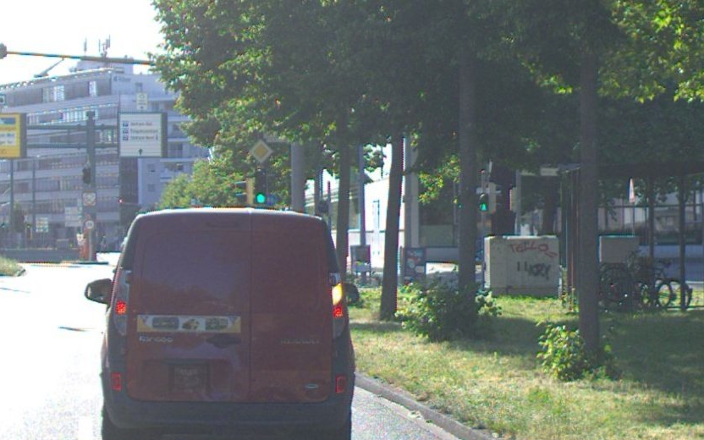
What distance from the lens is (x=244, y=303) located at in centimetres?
1924

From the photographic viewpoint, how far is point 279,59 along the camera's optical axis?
160 feet

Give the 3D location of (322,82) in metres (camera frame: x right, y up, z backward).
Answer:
(-0.52, 2.41, -51.22)

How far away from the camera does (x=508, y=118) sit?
1875 inches

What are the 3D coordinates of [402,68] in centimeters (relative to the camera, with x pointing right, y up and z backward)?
(78, 233, -4496)

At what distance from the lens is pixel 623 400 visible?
26.0 metres

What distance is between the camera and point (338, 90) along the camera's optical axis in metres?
51.2

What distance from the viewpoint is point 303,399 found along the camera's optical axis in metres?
19.2

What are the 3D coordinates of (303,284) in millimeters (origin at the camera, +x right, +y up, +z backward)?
(-325, -426, -19266)

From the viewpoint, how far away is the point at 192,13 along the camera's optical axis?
187 feet

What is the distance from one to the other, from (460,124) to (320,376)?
27.6 metres

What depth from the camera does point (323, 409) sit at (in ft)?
63.1

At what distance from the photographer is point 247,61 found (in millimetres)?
56451
